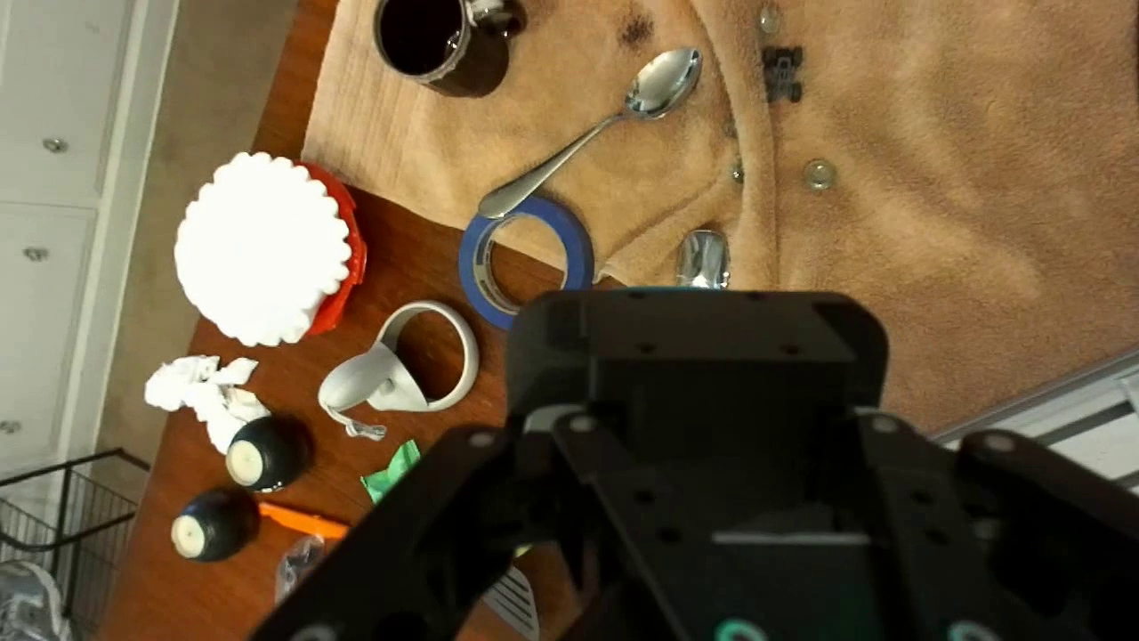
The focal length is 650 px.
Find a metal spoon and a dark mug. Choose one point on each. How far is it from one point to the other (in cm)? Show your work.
Metal spoon: at (662, 85), depth ≈ 47.6 cm
Dark mug: at (440, 36), depth ≈ 50.5 cm
Offset in the image plane ≈ 17.4 cm
Depth offset = 50.5 − 47.6 = 2.9 cm
Distance = √(offset in the image plane² + depth offset²) = √(17.4² + 2.9²) = 17.6 cm
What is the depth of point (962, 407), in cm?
44.8
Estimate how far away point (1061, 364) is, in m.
0.429
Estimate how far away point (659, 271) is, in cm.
49.0
